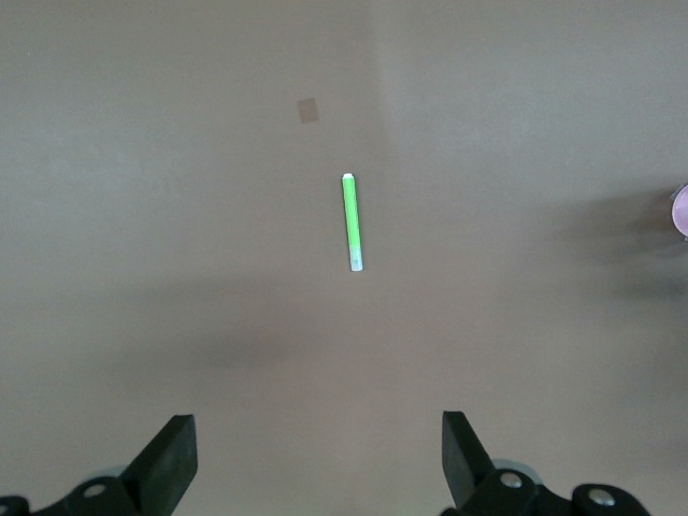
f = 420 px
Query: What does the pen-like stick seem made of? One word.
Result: Plastic
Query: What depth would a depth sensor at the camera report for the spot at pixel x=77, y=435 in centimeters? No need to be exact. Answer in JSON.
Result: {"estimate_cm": 63}
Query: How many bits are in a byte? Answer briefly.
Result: Eight bits
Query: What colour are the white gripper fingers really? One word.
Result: Black
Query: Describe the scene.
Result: A slim green marker-like stick with pale ends lies on a plain greyish-beige surface, with a small brownish square mark near it. Two black gripper fingers reach in from the bottom corners. Part of a round pinkish-purple object shows at the right edge.
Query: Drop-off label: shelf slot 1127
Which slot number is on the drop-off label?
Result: Slot 1127
